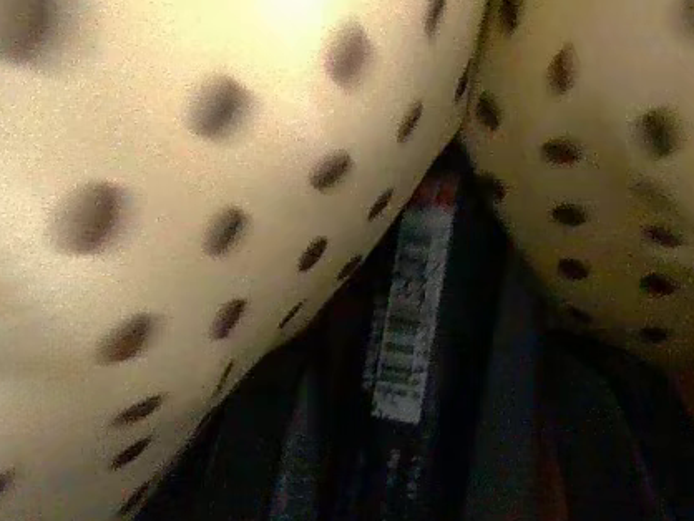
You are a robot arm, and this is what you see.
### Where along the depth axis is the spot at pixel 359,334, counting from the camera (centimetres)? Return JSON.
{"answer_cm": 8.6}

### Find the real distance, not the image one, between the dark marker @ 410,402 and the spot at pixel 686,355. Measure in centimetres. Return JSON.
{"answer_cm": 3.6}

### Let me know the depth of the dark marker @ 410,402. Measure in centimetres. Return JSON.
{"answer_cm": 8.4}

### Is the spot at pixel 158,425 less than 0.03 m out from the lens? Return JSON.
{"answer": false}

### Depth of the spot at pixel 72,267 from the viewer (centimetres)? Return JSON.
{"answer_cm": 5.3}

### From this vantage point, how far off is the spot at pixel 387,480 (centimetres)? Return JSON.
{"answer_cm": 8.3}

